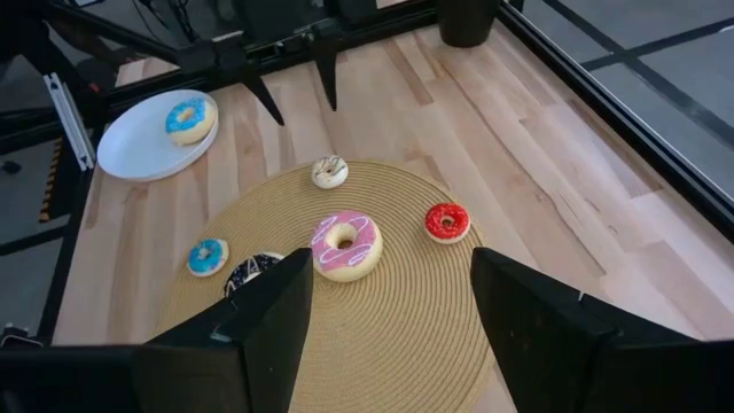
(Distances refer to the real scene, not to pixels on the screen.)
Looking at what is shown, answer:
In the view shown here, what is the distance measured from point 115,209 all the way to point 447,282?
1.536ft

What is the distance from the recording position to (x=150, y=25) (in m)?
1.626

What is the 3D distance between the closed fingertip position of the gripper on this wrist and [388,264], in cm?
30.4

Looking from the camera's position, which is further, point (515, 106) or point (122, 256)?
point (515, 106)

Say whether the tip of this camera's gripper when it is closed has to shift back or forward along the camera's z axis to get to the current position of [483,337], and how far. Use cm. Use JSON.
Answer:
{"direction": "forward", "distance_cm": 24.0}

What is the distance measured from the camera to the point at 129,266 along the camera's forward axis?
0.463 metres

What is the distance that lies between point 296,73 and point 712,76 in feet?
6.473

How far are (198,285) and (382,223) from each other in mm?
224

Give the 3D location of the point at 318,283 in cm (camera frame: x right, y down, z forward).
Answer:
(-5.1, 8.6, 40.8)

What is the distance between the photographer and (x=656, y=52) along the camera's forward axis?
1792 millimetres

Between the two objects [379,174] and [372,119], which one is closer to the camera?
[379,174]

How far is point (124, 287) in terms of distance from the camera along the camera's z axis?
0.447 m

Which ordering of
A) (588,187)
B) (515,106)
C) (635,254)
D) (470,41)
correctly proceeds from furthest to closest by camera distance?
(470,41)
(515,106)
(588,187)
(635,254)

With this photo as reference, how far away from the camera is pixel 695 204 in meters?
0.392

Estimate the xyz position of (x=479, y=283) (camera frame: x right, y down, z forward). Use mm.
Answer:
(32, 22, 105)

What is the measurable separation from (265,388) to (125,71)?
856mm

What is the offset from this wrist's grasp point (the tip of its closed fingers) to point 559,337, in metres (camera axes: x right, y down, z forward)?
(0.026, 0.006, -0.039)

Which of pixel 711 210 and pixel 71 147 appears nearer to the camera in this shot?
pixel 711 210

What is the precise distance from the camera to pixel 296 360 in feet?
0.278

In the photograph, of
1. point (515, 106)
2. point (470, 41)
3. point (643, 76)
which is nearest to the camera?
point (515, 106)

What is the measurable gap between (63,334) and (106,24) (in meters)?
0.430

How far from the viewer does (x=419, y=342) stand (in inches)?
13.98

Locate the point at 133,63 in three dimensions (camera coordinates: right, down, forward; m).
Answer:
(-0.469, -0.285, 0.749)

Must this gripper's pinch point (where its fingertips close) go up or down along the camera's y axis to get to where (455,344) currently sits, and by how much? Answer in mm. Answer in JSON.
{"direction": "down", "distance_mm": 112}

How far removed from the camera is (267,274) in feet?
0.286

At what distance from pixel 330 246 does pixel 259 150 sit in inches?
8.96

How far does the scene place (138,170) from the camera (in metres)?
0.557
